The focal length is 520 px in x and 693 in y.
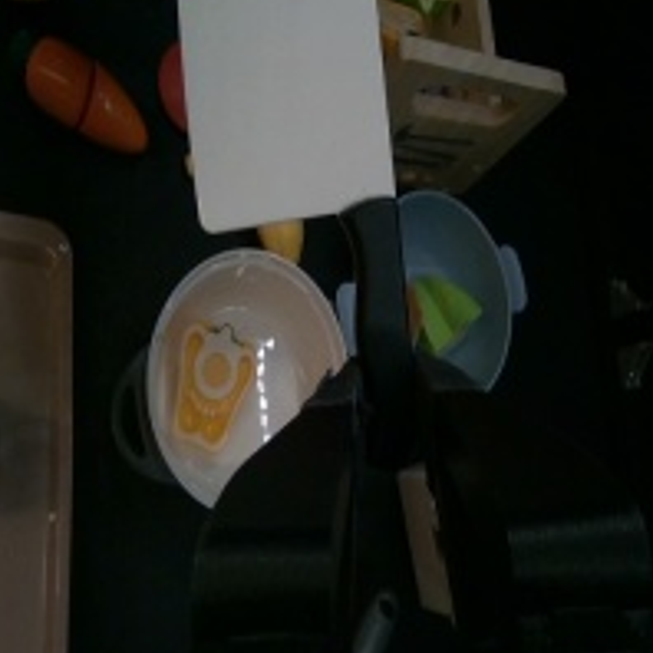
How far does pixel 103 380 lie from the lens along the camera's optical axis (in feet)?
1.074

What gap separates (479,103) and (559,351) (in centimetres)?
19.7

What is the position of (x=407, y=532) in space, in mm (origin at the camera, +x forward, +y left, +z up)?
(368, -58, -111)

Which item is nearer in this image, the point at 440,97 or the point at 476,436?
the point at 476,436

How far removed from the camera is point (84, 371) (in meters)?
0.325

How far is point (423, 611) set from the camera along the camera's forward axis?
14.12 inches

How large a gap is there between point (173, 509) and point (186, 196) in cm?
16.1

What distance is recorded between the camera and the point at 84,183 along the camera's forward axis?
351 mm

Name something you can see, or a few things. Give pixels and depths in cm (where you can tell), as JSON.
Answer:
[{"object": "pale blade", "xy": [285, 57]}, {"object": "white bowl", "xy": [245, 367], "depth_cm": 32.7}, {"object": "blue cup", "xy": [473, 252], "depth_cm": 39.7}]

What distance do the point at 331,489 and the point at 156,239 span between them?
12.01 inches

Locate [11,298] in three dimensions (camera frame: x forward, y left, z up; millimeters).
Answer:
(320, 187, 13)

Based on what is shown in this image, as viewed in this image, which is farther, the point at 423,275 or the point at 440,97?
the point at 423,275

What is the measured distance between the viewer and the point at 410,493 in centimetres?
35.5

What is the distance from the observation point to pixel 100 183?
35.4 centimetres

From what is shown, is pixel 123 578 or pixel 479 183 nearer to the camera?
pixel 123 578

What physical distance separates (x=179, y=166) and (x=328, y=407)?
30.2 centimetres

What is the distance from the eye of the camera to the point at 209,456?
1.063ft

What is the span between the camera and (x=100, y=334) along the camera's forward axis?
0.333m
